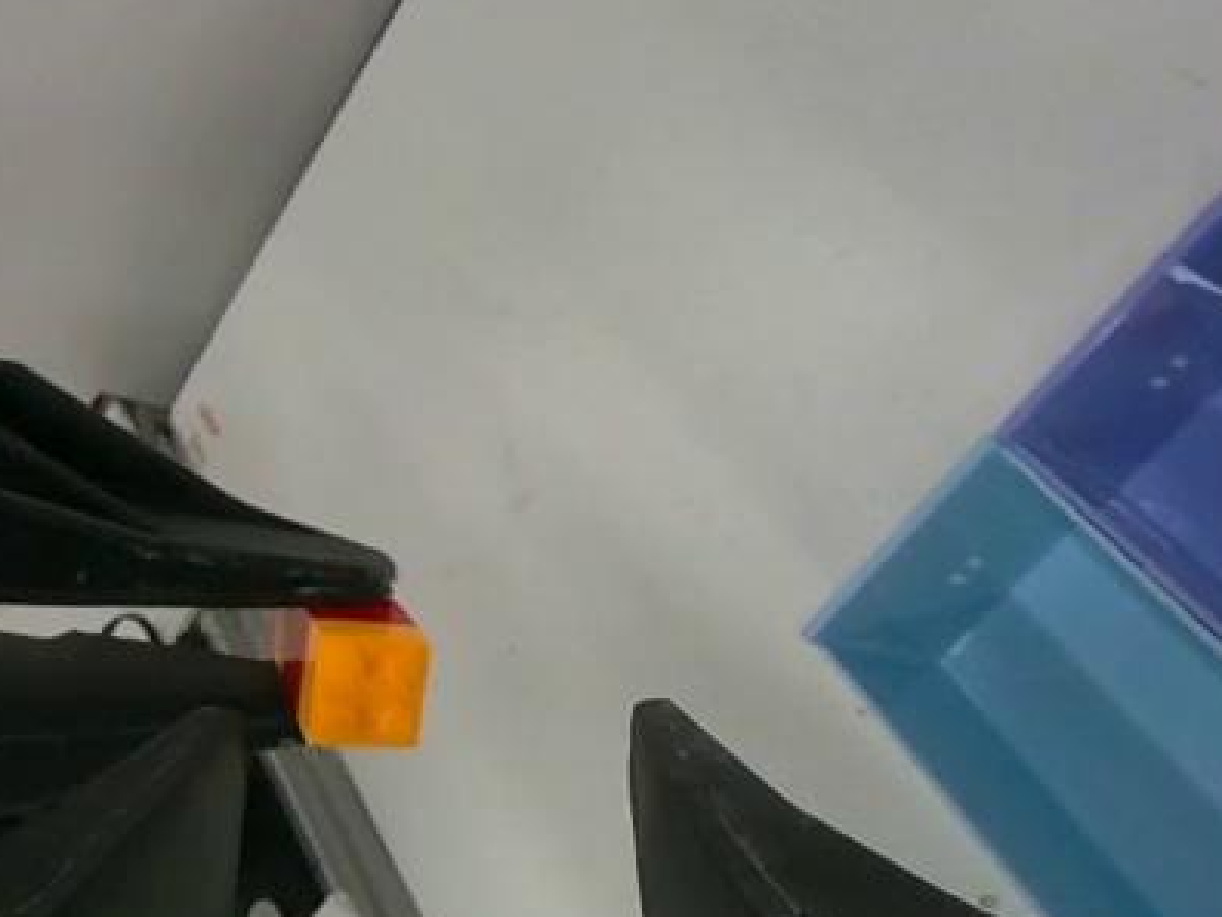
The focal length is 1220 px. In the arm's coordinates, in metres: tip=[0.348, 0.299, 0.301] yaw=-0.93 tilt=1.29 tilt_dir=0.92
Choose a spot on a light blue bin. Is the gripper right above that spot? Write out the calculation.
Light blue bin: at (1174, 816)
Where the gripper would land: (1146, 841)
Offset right in the picture: about 0.008 m
Offset up in the picture: about 0.006 m
Picture right, in the arm's axes = (cos(yaw), sin(yaw)) = (cos(-0.93), sin(-0.93)) = (0.598, -0.802)
Picture up, in the arm's axes = (-sin(yaw), cos(yaw)) = (0.802, 0.598)
Move = offset right * picture right + offset up * picture up = 0.008 * (0.598, -0.802) + 0.006 * (0.802, 0.598) = (0.010, -0.003) m
Goal = tip + move = (0.348, 0.299) + (0.010, -0.003) = (0.358, 0.296) m
Length of the move = sqrt(0.010^2 + (-0.003)^2) = 0.010 m
Lined up (within 0.02 m)? 0.010 < 0.02, so yes
